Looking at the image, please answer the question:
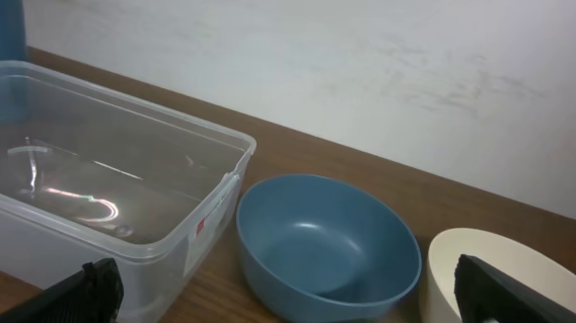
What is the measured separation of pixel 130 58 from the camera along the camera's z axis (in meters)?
0.67

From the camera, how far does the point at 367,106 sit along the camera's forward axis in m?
0.60

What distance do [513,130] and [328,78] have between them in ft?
1.07

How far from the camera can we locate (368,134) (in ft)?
2.04

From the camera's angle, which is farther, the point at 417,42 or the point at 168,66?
the point at 168,66

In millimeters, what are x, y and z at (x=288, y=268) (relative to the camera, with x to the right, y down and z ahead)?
(0, 107, 329)

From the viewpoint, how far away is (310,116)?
0.63 m

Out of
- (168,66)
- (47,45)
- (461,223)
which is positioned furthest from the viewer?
(47,45)

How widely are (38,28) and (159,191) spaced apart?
1.945ft

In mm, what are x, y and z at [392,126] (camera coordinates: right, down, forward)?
(191, -65, 603)

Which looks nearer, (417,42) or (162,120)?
(162,120)

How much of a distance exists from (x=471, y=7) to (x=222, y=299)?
530 mm

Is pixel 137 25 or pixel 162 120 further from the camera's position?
pixel 137 25

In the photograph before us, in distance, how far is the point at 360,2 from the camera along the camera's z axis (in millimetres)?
528

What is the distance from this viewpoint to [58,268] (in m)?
0.23

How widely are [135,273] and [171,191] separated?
0.631 ft

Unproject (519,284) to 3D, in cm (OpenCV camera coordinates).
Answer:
(5.4, 2.8, 7.7)

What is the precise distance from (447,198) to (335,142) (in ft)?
0.72

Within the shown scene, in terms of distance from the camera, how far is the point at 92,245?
194 millimetres

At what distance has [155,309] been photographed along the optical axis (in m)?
0.25

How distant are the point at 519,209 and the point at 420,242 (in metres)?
0.29

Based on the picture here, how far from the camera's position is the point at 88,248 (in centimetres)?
19.8

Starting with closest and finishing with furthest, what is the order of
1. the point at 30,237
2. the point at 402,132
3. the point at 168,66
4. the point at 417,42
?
the point at 30,237 → the point at 417,42 → the point at 402,132 → the point at 168,66
